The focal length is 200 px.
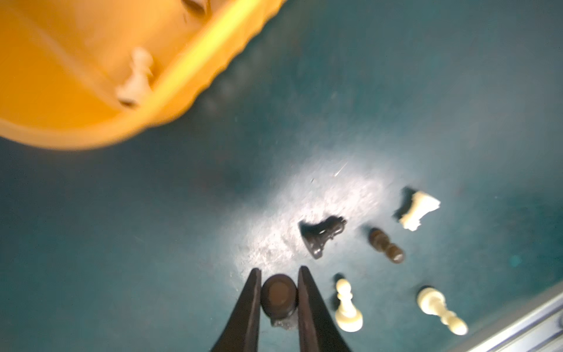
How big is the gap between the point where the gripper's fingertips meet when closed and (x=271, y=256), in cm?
6.3

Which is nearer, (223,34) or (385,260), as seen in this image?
(223,34)

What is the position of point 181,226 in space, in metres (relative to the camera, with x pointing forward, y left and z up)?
(0.147, 0.072, -0.038)

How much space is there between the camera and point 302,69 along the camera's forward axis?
13.8cm

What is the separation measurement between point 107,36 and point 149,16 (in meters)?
0.029

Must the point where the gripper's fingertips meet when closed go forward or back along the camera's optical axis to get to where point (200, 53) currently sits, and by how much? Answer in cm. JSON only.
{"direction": "back", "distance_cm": 2.1}

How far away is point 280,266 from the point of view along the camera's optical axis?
0.159 m

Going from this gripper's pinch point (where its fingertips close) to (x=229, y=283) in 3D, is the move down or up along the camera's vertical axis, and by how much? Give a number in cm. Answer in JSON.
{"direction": "down", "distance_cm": 3.3}

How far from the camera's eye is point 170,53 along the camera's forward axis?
12.7 cm

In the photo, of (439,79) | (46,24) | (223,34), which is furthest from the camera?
(439,79)

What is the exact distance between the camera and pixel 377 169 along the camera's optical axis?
154mm

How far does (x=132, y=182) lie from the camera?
0.140 m

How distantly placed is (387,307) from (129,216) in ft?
0.731

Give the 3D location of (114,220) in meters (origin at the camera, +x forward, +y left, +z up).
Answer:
(0.142, 0.119, -0.033)

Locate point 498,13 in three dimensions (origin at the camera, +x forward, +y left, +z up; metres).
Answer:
(0.144, -0.161, 0.108)

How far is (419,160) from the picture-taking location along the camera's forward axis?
6.12 inches

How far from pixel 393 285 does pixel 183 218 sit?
182mm

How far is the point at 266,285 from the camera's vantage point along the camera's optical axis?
8.3cm

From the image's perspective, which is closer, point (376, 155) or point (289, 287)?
point (289, 287)

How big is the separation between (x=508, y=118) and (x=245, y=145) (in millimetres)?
209

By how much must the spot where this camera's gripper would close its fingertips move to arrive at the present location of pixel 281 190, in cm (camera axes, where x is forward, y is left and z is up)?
(5.4, -0.2, 3.7)

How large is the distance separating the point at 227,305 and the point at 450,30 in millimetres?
258

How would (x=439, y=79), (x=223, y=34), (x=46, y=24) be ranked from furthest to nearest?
1. (x=439, y=79)
2. (x=46, y=24)
3. (x=223, y=34)

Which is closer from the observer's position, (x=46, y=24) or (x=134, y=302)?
(x=46, y=24)

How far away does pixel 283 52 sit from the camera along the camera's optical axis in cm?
13.5

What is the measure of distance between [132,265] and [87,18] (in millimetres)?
156

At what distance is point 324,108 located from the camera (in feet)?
0.469
